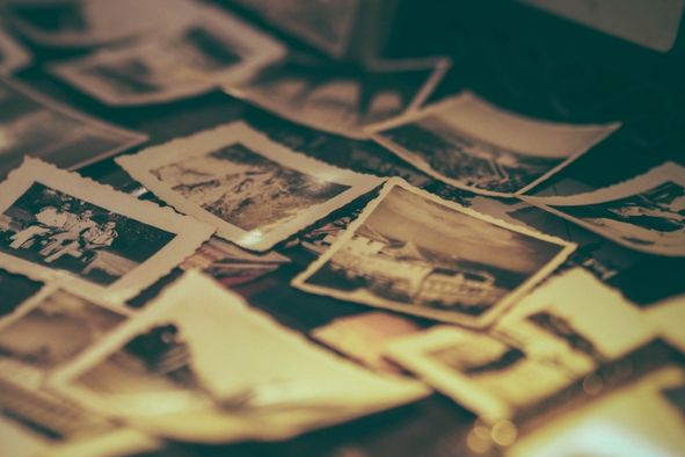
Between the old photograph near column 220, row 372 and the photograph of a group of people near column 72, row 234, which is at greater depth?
The photograph of a group of people

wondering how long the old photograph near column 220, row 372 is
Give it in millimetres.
106 millimeters

